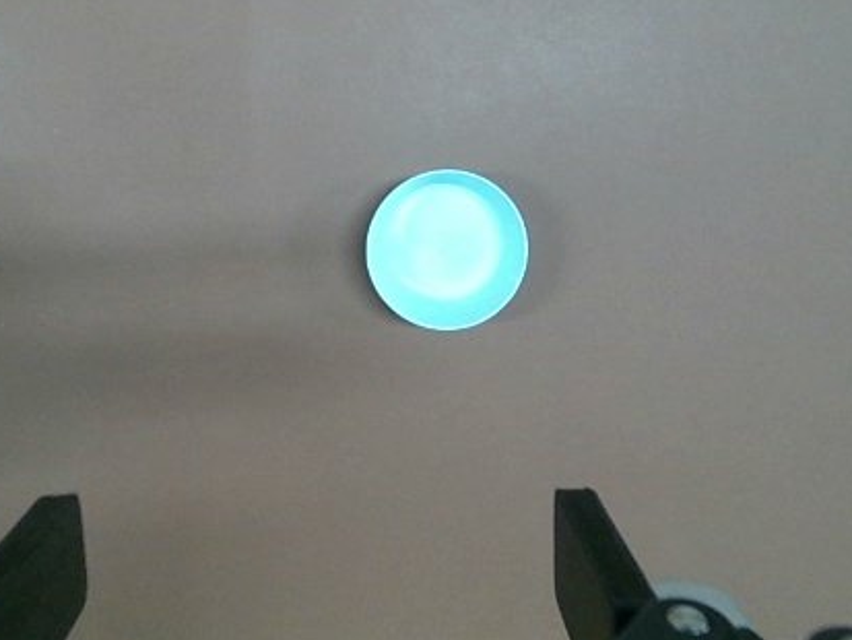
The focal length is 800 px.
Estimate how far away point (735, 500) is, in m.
0.654
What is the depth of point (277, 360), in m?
0.650
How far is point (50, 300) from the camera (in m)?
0.648
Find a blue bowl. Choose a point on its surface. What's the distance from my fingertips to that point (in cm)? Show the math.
Where the fingertips would meet: pixel (319, 504), depth ≈ 16.4 cm
Blue bowl: pixel (448, 248), depth ≈ 62.8 cm
Ahead = object depth - fingertip depth = 62.8 - 16.4 = 46.4 cm
Right of the fingertips ≈ 7.1 cm
Down from the fingertips ≈ -3.2 cm
Total distance = sqrt(ahead^2 + right^2 + down^2) = sqrt(46.4^2 + 7.1^2 + (-3.2)^2) = 47.0 cm
